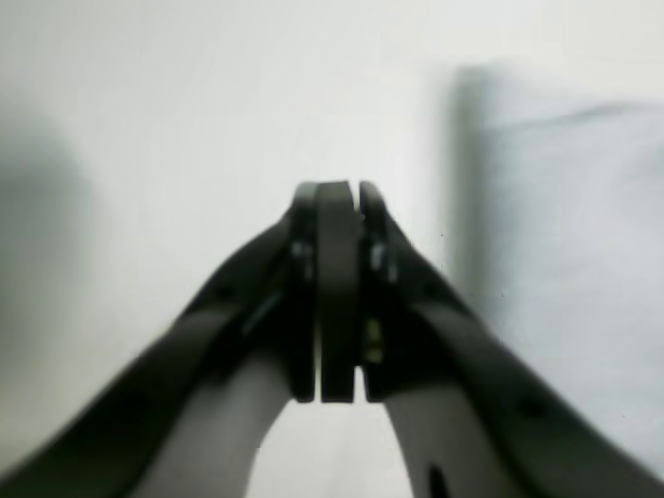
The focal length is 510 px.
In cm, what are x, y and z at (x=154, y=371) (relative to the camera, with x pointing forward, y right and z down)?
(6.8, -2.3, 1.6)

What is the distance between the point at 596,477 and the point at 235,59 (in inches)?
8.54

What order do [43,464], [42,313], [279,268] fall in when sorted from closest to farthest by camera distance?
[43,464] → [279,268] → [42,313]

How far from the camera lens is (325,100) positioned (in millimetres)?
228

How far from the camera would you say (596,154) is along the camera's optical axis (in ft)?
0.773

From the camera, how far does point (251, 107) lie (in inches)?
8.85

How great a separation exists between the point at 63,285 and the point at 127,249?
0.029 meters

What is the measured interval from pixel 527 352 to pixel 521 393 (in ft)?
0.538

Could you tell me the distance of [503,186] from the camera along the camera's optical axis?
22.9cm

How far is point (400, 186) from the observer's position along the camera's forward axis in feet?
0.735

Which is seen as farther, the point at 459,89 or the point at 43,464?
the point at 459,89

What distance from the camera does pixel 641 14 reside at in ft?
0.830

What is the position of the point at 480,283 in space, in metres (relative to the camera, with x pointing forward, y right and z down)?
(0.220, 0.063, 0.015)

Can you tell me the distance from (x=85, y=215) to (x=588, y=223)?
8.58 inches

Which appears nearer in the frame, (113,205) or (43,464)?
(43,464)

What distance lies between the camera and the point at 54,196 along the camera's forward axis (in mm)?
212

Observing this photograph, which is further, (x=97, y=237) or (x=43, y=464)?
(x=97, y=237)

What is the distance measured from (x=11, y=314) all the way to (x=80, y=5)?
13.7cm

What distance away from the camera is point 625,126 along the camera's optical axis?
240mm

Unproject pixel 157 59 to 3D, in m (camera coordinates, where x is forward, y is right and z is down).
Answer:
(0.223, -0.078, -0.085)

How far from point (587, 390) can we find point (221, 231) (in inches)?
6.54

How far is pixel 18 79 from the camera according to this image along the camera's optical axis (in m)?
0.215

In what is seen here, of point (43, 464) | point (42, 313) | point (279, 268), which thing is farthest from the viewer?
point (42, 313)
